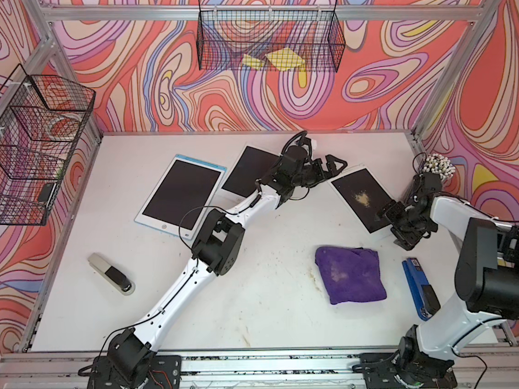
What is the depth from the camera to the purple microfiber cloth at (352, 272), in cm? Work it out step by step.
Edge pixels: (322, 275), (381, 270)
Actual size ≈ 15.1 cm
Apparent size = √((381 - 322)² + (275 - 270)²) = 59 px
Focal length ≈ 340 px
Depth = focal length × actual size / apparent size = 340 × 15.1 / 59 = 87.0 cm
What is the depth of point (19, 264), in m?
0.841
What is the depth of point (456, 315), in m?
0.550
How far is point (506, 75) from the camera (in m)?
0.849
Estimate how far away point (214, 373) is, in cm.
76.4
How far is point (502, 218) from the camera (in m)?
0.865
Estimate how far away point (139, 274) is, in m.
0.905
